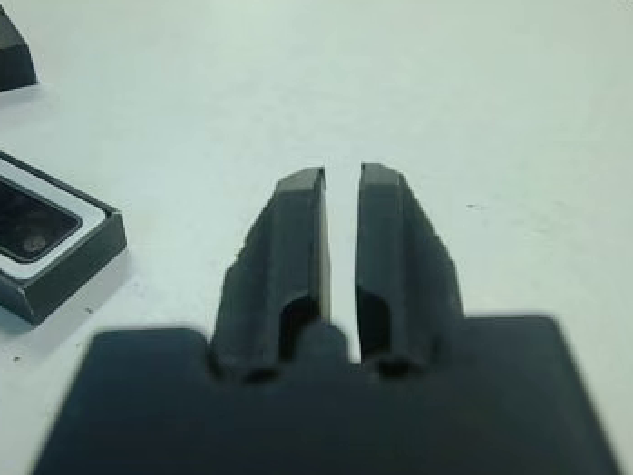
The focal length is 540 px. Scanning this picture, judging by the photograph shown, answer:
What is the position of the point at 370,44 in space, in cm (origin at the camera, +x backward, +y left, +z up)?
(-39.9, -4.1, 14.7)

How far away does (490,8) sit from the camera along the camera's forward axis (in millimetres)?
472

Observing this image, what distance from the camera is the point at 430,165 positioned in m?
0.309

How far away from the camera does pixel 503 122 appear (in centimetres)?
34.9

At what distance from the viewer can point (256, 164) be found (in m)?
0.291

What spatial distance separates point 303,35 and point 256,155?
14.7 cm

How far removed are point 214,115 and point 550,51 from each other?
0.290 m

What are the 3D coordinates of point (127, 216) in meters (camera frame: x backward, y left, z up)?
(-0.254, 0.088, 0.010)

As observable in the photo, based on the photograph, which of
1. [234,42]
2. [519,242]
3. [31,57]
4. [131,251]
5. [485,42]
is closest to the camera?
[131,251]

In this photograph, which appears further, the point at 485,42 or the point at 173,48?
the point at 485,42

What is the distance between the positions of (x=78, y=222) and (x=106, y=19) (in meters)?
0.220

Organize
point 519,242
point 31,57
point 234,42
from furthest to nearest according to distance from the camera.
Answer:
point 234,42 → point 31,57 → point 519,242

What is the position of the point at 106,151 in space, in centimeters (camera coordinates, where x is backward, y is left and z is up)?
(-28.4, 11.0, 4.5)

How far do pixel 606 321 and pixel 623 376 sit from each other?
0.091ft

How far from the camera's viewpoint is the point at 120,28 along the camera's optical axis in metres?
0.369

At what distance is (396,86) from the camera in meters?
0.363

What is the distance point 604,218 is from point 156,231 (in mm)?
239

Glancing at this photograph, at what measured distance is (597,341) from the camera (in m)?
0.239

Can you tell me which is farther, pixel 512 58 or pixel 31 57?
pixel 512 58

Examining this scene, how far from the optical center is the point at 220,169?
28.4 centimetres

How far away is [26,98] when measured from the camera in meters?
0.303

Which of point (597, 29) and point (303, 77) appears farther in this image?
point (597, 29)

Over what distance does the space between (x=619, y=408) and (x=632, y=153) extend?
19.6cm
